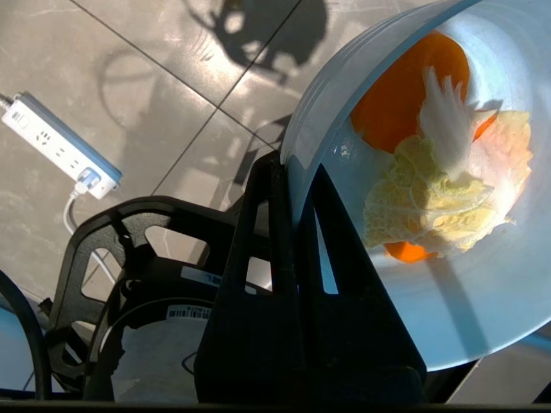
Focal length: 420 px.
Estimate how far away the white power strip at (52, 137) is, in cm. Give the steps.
Physical size ≈ 21.0 cm
Edge pixels: (11, 104), (114, 189)
Size in pixels = √((114 - 11)² + (189 - 104)²) = 134 px
Depth = focal length · physical size / size in pixels = 420 · 21.0 / 134 = 65.8 cm
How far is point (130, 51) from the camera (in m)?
0.650
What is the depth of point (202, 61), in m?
0.656
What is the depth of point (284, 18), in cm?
62.3
